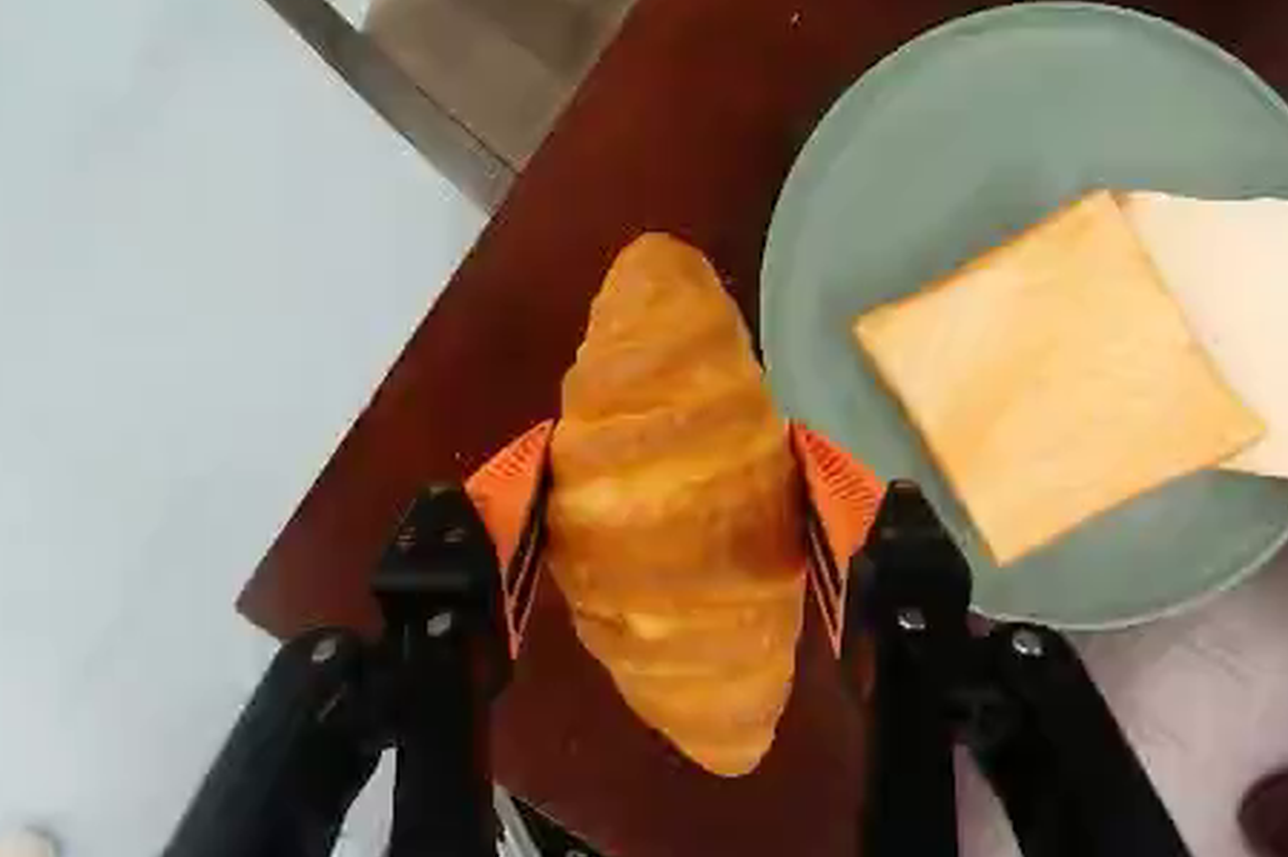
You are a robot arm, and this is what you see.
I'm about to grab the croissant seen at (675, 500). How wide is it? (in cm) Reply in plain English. The real width of the croissant seen at (675, 500) is roughly 6.0 cm.
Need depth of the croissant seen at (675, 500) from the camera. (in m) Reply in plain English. Measured from the camera, the croissant seen at (675, 500) is 0.152 m away.
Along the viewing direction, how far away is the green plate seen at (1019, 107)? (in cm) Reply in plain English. The green plate seen at (1019, 107) has a depth from the camera of 29.4 cm.
